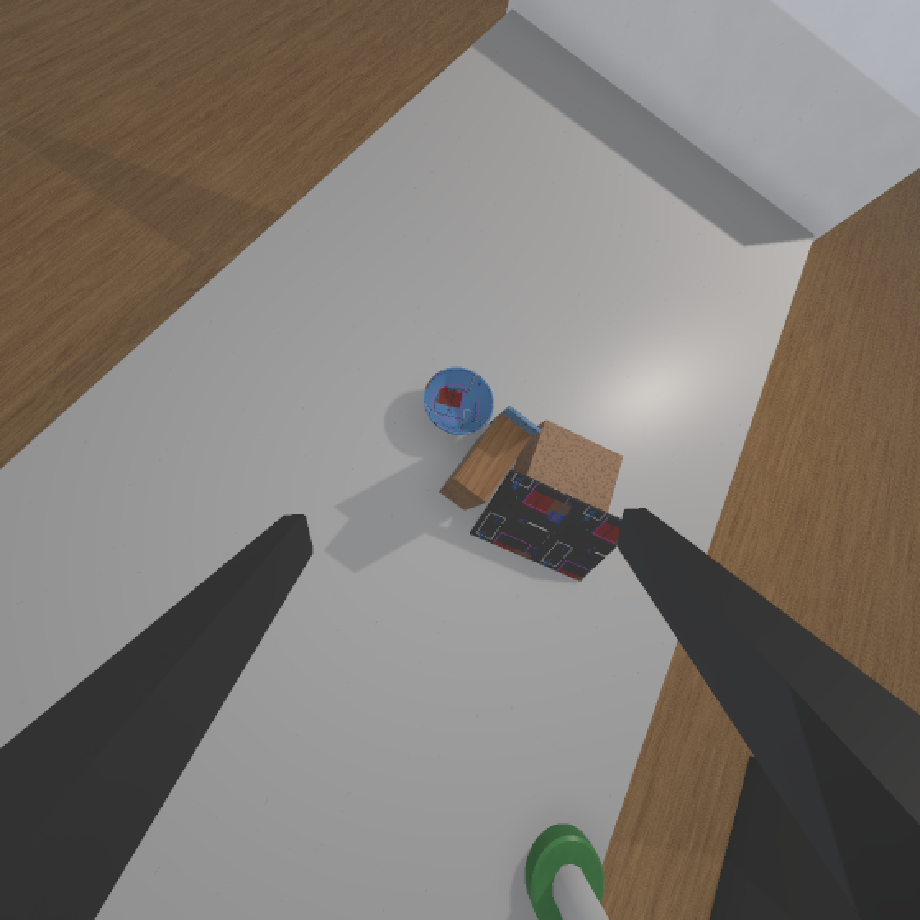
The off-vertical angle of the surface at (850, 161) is 0°.
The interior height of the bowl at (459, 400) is 37 mm.
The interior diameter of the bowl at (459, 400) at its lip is 92 mm.
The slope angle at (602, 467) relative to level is 0°.
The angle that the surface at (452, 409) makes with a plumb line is 90°.
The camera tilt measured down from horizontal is 73°.
